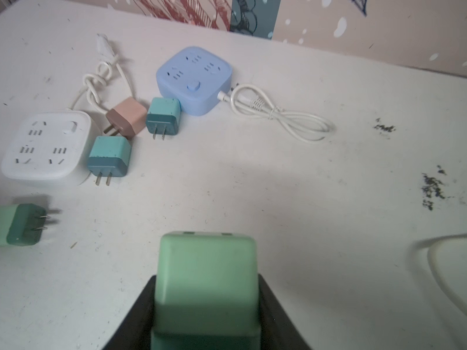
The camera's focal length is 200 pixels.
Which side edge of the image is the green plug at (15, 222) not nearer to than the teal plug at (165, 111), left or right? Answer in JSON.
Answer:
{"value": "right"}
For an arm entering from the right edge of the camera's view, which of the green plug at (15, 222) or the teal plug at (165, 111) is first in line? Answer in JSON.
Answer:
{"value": "the teal plug"}
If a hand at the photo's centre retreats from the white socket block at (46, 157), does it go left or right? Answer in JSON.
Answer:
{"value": "right"}
